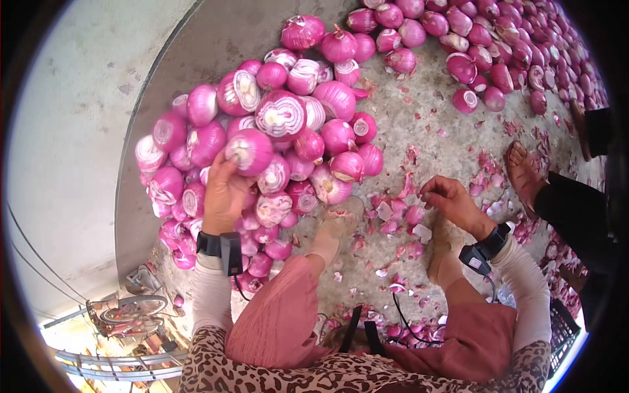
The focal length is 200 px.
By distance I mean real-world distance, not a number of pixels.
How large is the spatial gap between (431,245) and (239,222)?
1.666 ft

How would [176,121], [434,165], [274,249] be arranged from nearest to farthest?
[176,121] → [434,165] → [274,249]

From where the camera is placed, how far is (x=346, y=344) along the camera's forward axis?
0.356 m

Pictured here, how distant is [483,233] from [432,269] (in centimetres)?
26.0

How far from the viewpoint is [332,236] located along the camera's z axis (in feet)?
1.601

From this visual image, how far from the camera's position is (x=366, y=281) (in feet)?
1.806

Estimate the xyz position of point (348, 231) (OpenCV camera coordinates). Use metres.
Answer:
(0.083, 0.102, 0.498)

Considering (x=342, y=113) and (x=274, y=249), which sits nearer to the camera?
(x=342, y=113)

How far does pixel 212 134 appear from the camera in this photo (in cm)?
34.7

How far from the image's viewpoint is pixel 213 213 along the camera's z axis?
0.282m

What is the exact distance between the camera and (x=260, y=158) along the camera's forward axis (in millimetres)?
296

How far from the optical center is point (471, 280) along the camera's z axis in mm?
448

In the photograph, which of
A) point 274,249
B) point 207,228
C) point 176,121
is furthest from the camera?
point 274,249

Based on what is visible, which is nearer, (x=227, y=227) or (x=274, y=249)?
(x=227, y=227)

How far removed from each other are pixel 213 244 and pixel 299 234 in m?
0.331

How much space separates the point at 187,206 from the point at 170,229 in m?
0.148

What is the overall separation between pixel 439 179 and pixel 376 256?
307 mm

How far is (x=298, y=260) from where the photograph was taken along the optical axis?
30.2cm

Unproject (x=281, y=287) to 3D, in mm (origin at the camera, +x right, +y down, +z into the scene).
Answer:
(-48, 135, 257)

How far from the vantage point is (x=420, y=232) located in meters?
0.472

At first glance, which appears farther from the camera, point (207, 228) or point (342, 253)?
point (342, 253)

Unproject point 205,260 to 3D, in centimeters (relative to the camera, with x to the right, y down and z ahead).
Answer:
(-18.2, 11.4, 28.3)

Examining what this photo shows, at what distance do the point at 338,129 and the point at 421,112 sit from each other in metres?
0.234
